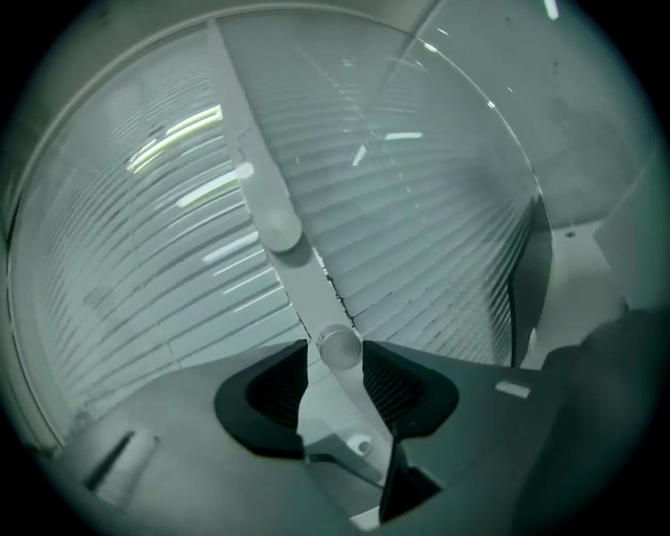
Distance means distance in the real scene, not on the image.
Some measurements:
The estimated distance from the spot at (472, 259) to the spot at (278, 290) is 10.8 inches.
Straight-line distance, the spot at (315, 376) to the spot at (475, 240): 11.8 inches.
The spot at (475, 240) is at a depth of 8.2 inches.
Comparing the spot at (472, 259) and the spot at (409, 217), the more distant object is the spot at (472, 259).
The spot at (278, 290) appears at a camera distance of 5.3 inches.
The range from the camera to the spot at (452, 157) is 8.4 inches.
